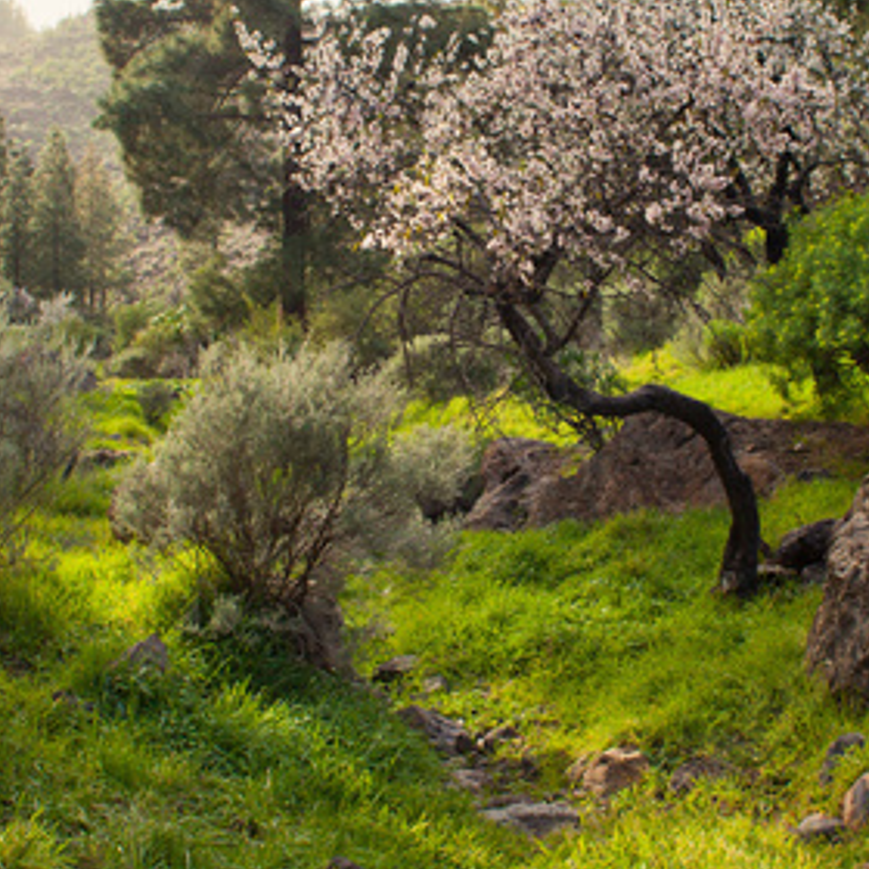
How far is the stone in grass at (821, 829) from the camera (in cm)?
464.5
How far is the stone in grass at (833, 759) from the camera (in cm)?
530.9
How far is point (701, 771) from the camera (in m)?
5.562
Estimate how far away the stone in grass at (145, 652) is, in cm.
560.9
